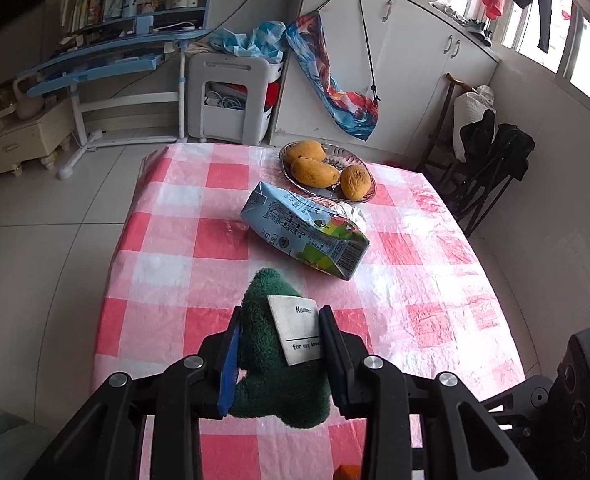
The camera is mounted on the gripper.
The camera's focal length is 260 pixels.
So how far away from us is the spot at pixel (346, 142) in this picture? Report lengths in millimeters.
1269 millimeters.
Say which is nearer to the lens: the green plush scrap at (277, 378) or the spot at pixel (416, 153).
The green plush scrap at (277, 378).
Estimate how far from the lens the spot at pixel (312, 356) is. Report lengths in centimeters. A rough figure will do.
9 centimeters.
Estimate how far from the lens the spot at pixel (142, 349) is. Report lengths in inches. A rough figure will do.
7 inches.
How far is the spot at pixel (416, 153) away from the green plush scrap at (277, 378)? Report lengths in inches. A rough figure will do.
63 inches.
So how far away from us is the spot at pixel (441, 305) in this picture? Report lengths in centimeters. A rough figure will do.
27 centimeters.
